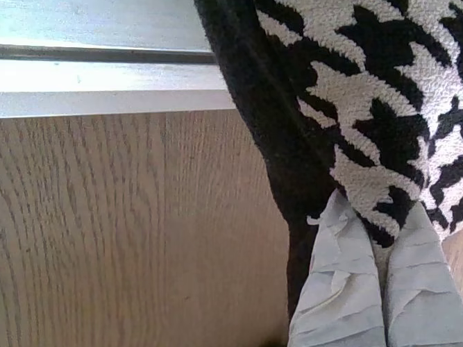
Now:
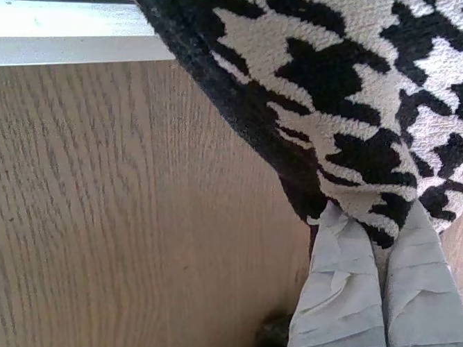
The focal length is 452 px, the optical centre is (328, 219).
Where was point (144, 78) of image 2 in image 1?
[162, 122]
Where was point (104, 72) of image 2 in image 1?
[127, 119]
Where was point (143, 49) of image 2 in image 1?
[167, 101]
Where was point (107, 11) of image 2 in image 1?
[141, 70]
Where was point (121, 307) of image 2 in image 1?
[124, 335]
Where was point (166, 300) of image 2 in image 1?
[167, 329]
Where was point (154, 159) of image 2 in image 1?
[165, 195]
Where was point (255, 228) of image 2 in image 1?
[256, 261]
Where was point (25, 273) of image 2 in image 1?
[36, 301]
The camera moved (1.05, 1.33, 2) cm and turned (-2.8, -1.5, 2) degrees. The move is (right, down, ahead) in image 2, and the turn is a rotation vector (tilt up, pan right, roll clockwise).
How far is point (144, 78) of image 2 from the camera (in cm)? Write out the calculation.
In image 1: (162, 122)
Lens distortion: small
Without the rotation = (162, 122) rotated by (2.8, 1.5, -2) degrees = (170, 105)
Disparity in y = 105 − 78 = 27 px
Pixels from centre = 105 − 219 = -114 px
Depth = (focal length × move down − pixels from centre × move ahead) ÷ disparity = (452 × 1.33 − (-114) × 2) ÷ 27 = (601.16 − (-228)) ÷ 27 = 829.16 ÷ 27 = 30.7 cm
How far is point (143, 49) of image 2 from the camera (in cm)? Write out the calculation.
In image 1: (167, 101)
Lens distortion: small
Without the rotation = (167, 101) rotated by (2.8, 1.5, -2) degrees = (174, 84)
Disparity in y = 84 − 49 = 35 px
Pixels from centre = 84 − 219 = -135 px
Depth = (focal length × move down − pixels from centre × move ahead) ÷ disparity = (452 × 1.33 − (-135) × 2) ÷ 35 = (601.16 − (-270)) ÷ 35 = 871.16 ÷ 35 = 24.9 cm
